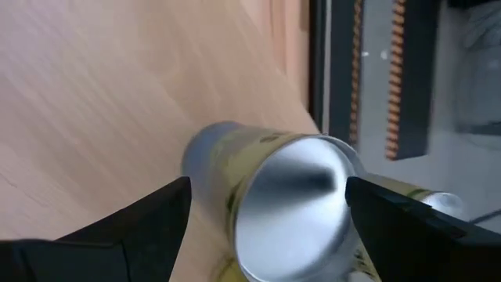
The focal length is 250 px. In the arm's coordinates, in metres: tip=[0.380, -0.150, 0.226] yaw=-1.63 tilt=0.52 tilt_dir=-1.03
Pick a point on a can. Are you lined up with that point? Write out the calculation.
Can: pixel (444, 202)
Where the gripper would land: (273, 185)
Error right in the image ≈ 0.110 m
Error up in the image ≈ -0.020 m
Image right, in the arm's axes = (cos(yaw), sin(yaw)) = (cos(-1.63), sin(-1.63)) = (-0.059, -0.998)
Image up, in the arm's axes = (-sin(yaw), cos(yaw)) = (0.998, -0.059)
Move = error right × image right + error up × image up = 0.110 × (-0.059, -0.998) + (-0.020) × (0.998, -0.059) = (-0.026, -0.109) m
Target = tip + move = (0.380, -0.150) + (-0.026, -0.109) = (0.354, -0.259) m
Length of the move = √((-0.026)² + (-0.109)²) = 0.112 m
Lined up (within 0.02 m)? 0.112 ≥ 0.02, so no
